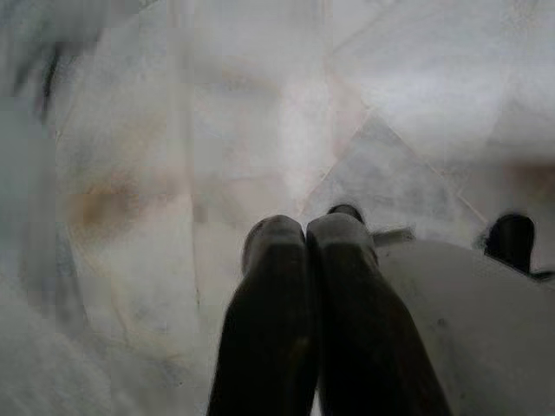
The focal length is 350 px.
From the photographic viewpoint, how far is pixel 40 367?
2.468 feet

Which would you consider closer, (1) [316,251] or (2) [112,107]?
(1) [316,251]

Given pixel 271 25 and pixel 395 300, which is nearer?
pixel 395 300

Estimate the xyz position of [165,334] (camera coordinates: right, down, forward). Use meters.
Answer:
(-0.223, 0.250, 0.684)

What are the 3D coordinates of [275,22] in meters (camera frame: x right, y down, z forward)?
(-0.009, -0.325, 0.624)

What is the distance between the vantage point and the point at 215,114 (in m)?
0.642

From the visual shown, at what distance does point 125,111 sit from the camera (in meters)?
0.664

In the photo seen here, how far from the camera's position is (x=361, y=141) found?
2.010ft

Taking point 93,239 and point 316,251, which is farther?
point 93,239

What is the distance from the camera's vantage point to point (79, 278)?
70.4cm

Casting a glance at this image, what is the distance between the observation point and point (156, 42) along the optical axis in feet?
2.140

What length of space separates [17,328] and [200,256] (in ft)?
1.482

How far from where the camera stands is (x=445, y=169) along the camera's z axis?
0.599 meters

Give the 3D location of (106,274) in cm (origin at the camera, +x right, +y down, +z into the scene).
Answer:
(-34.2, 13.4, 69.3)

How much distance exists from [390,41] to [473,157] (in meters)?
0.243

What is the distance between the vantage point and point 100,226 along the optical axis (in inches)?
27.08

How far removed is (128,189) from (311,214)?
1.149ft

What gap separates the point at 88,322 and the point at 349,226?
783 mm

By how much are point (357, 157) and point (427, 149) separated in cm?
11.9

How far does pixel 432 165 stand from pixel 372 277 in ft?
1.953

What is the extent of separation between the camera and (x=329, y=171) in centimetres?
61.9
